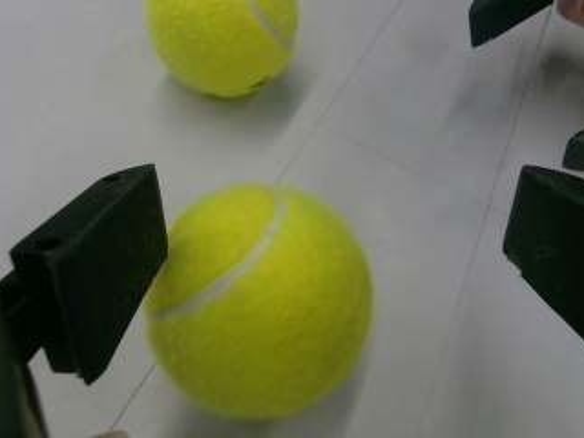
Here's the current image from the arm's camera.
Which is the more distant of point <35, 225> and point <320, 134>?
Answer:
Point <320, 134>.
Between point <395, 135> and point <35, 225>, how far is it?
Answer:
0.165 m.
Of the two, point <19, 168> and point <395, 135>, which is closest to the camera?
Answer:
Point <19, 168>.
Pick the nearer of point <460, 44> and point <484, 154>.
Answer:
Point <484, 154>.
how far between point <544, 289> and point <19, 168>
Answer:
0.193 m.
